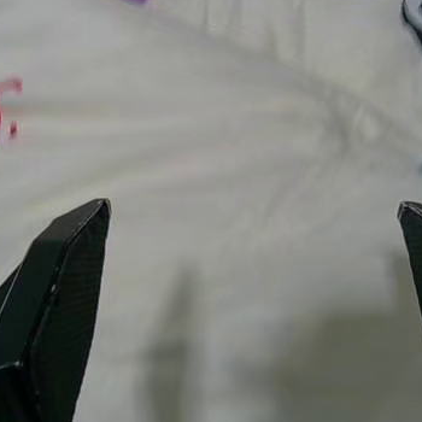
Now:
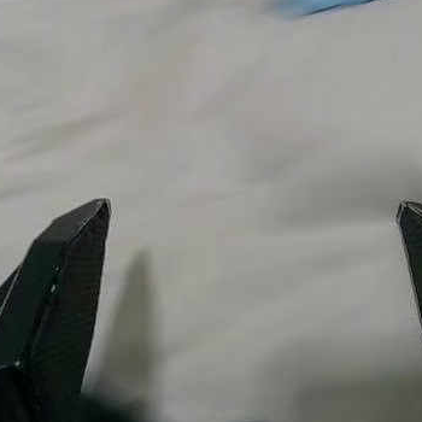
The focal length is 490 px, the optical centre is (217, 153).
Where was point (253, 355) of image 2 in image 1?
out of view
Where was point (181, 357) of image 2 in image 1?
out of view
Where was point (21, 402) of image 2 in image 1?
on the gripper
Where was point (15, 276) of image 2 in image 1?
on the gripper
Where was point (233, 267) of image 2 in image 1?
out of view
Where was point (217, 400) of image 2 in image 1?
out of view
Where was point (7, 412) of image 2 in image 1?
on the gripper
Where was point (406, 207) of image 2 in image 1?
on the gripper
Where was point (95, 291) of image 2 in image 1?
on the gripper
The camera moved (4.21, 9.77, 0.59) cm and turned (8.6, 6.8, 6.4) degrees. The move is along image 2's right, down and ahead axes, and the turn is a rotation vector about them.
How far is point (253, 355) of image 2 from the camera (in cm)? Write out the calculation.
Match in image 1: out of view, so can't triangulate
Depth by eye ≈ 13.4 cm
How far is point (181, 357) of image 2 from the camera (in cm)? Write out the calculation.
Match in image 1: out of view, so can't triangulate
Depth by eye ≈ 13.7 cm
